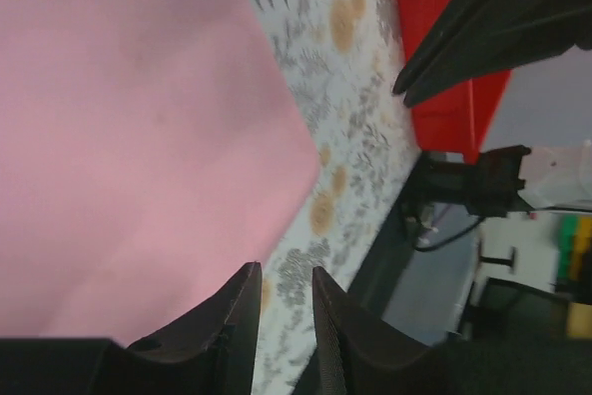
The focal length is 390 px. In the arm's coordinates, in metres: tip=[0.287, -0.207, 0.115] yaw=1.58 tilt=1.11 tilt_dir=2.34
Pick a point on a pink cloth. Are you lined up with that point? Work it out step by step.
Pink cloth: at (147, 153)
Spot straight below the gripper: (122, 234)
Error right in the image ≈ 0.018 m
Error up in the image ≈ 0.042 m
Image right, in the arm's axes = (cos(yaw), sin(yaw)) = (cos(1.58), sin(1.58)) = (-0.009, 1.000)
Image up, in the arm's axes = (-sin(yaw), cos(yaw)) = (-1.000, -0.009)
Move = error right × image right + error up × image up = 0.018 × (-0.009, 1.000) + 0.042 × (-1.000, -0.009) = (-0.042, 0.018) m
Target = tip + move = (0.287, -0.207) + (-0.042, 0.018) = (0.245, -0.189) m
Distance to move = √((-0.042)² + 0.018²) = 0.046 m
Lined up (within 0.02 m)? 0.046 ≥ 0.02, so no
